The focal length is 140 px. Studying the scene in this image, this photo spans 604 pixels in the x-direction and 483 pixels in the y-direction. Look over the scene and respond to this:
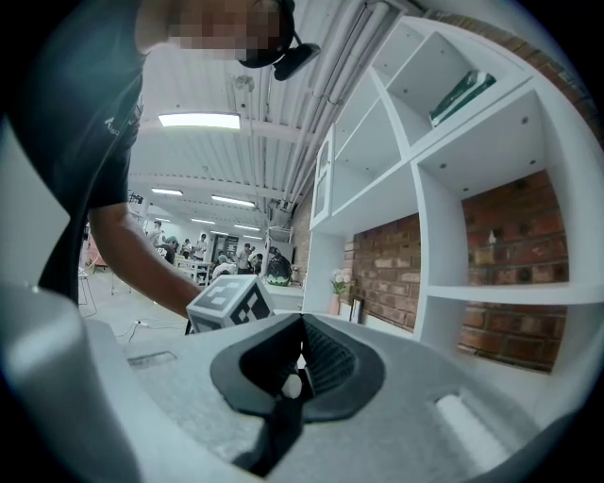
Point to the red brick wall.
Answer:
(520, 236)

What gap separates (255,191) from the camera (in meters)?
3.702

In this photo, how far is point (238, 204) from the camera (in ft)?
14.160

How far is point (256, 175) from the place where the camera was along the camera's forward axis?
3.156 meters

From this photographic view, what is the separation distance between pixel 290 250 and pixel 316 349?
3.132 meters

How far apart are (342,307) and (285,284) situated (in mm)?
1208

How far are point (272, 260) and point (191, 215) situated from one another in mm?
4742

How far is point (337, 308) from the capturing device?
821mm

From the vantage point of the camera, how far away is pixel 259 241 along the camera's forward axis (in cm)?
480.1

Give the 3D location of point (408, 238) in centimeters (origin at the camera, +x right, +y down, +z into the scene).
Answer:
(45.9, -0.9, 54.1)

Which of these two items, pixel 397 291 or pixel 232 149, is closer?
pixel 397 291

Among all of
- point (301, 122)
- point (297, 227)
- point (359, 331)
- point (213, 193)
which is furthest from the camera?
point (213, 193)

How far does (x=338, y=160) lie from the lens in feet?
2.255

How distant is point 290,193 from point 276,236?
1276 millimetres

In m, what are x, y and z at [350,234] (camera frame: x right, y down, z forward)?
(0.303, -0.038, 0.880)

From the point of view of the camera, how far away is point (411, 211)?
45.2 cm

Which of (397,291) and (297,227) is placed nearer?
(397,291)

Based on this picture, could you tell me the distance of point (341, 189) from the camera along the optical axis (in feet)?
2.201
